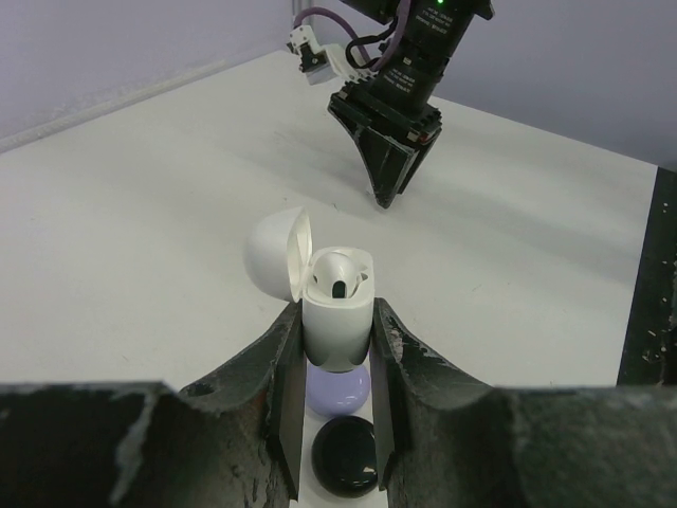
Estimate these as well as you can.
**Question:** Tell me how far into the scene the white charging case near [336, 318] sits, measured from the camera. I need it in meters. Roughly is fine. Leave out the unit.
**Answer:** 0.11

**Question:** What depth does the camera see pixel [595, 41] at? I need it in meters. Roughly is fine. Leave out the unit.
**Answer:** 0.60

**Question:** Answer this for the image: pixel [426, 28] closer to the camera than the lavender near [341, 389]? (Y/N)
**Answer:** N.

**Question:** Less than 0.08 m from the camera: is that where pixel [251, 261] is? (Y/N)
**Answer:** N.

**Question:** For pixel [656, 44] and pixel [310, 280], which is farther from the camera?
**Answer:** pixel [656, 44]

